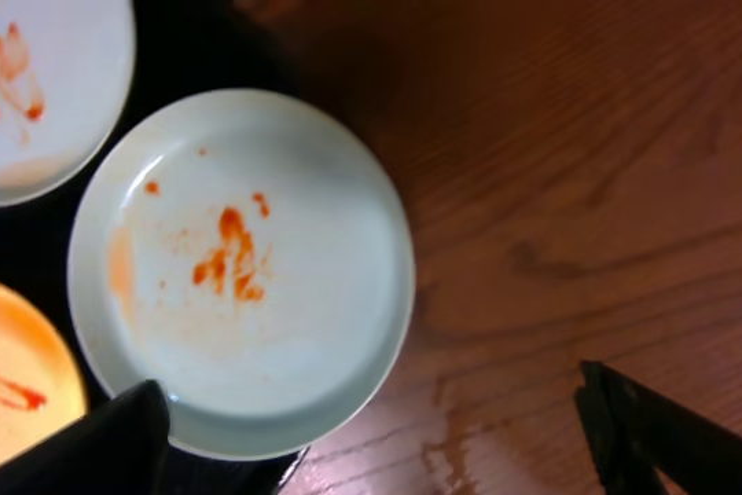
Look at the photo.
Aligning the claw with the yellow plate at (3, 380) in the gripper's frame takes 20 cm left and 10 cm down.
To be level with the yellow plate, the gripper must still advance 12 cm.
